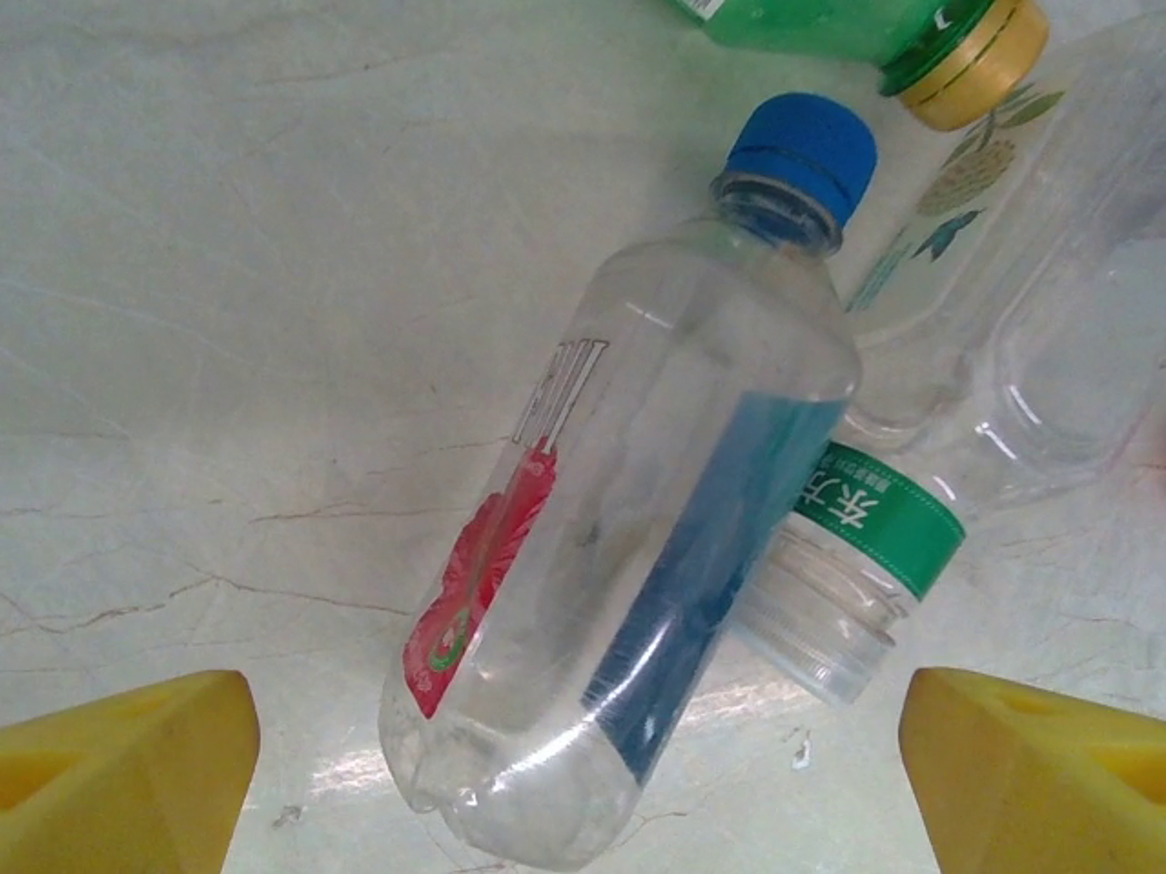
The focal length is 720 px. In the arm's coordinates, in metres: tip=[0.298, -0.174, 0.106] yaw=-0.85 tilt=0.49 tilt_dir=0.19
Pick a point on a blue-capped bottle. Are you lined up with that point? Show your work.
Blue-capped bottle: pixel (678, 419)
Going straight down, the gripper lands at: (527, 635)
Gap right in the image ≈ 0.027 m
Gap up in the image ≈ 0.037 m
Image right, in the arm's axes = (cos(yaw), sin(yaw)) = (cos(-0.85), sin(-0.85)) = (0.660, -0.751)
Image up, in the arm's axes = (-sin(yaw), cos(yaw)) = (0.751, 0.660)
Move = gap right × image right + gap up × image up = 0.027 × (0.660, -0.751) + 0.037 × (0.751, 0.660) = (0.046, 0.004) m
Target = tip + move = (0.298, -0.174) + (0.046, 0.004) = (0.344, -0.170) m
Distance to move = √(0.046² + 0.004²) = 0.046 m
Lined up (within 0.02 m)? 0.046 ≥ 0.02, so no
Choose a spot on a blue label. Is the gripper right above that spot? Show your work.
Blue label: pixel (771, 445)
Going straight down, the gripper lands at: (527, 635)
Gap right in the image ≈ 0.045 m
Gap up in the image ≈ 0.033 m
Image right, in the arm's axes = (cos(yaw), sin(yaw)) = (cos(-0.85), sin(-0.85)) = (0.660, -0.751)
Image up, in the arm's axes = (-sin(yaw), cos(yaw)) = (0.751, 0.660)
Move = gap right × image right + gap up × image up = 0.045 × (0.660, -0.751) + 0.033 × (0.751, 0.660) = (0.054, -0.012) m
Target = tip + move = (0.298, -0.174) + (0.054, -0.012) = (0.352, -0.186) m
Distance to move = √(0.054² + (-0.012)²) = 0.055 m
Lined up (within 0.02 m)? 0.055 ≥ 0.02, so no
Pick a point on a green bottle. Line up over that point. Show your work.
Green bottle: pixel (950, 55)
Going straight down, the gripper lands at: (527, 635)
Gap right in the image ≈ 0.095 m
Gap up in the image ≈ 0.115 m
Image right, in the arm's axes = (cos(yaw), sin(yaw)) = (cos(-0.85), sin(-0.85)) = (0.660, -0.751)
Image up, in the arm's axes = (-sin(yaw), cos(yaw)) = (0.751, 0.660)
Move = gap right × image right + gap up × image up = 0.095 × (0.660, -0.751) + 0.115 × (0.751, 0.660) = (0.149, 0.005) m
Target = tip + move = (0.298, -0.174) + (0.149, 0.005) = (0.447, -0.169) m
Distance to move = √(0.149² + 0.005²) = 0.149 m
Lined up before moving (within 0.02 m)? 0.149 ≥ 0.02, so no
